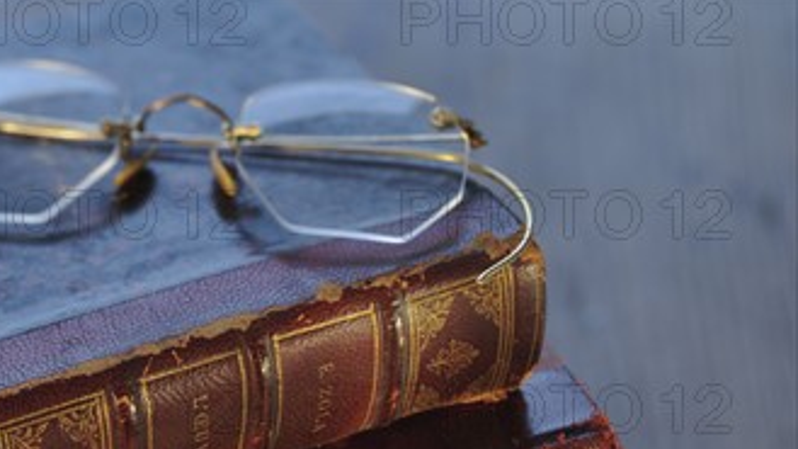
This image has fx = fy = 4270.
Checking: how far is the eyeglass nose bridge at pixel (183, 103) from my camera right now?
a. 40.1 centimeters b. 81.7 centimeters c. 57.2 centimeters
b
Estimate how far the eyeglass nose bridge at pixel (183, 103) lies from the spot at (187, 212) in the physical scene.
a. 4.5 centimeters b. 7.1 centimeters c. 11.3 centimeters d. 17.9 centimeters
a
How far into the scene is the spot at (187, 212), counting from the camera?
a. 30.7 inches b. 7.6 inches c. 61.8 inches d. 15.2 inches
a
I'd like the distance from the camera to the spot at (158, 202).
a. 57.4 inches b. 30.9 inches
b
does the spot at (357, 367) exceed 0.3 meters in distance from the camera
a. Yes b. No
a
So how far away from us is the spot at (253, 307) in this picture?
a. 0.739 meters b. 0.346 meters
a
